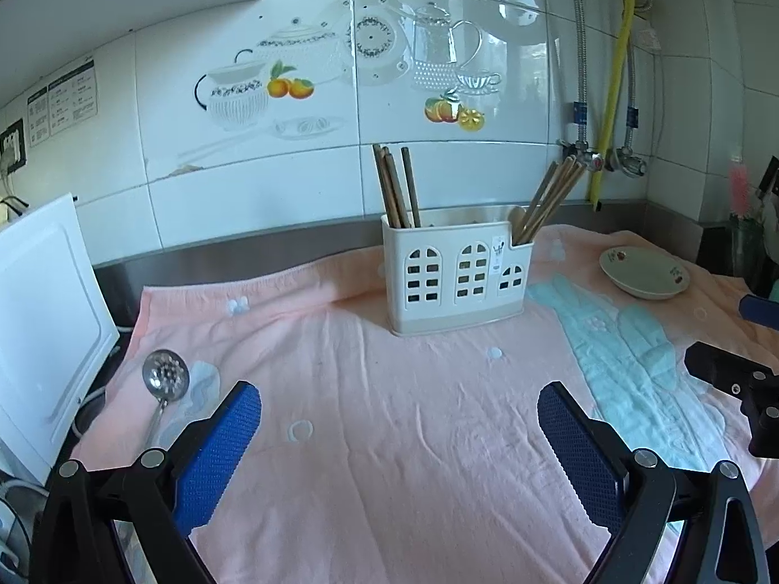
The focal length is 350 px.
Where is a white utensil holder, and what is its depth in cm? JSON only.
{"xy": [456, 272], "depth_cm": 40.9}
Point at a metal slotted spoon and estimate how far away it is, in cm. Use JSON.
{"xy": [166, 376], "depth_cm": 32.8}
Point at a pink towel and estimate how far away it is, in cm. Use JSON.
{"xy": [428, 493], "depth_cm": 24.5}
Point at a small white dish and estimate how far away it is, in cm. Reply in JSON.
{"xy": [643, 272], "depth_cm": 53.8}
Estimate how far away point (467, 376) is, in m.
0.368
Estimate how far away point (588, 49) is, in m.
0.460
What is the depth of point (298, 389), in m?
0.353
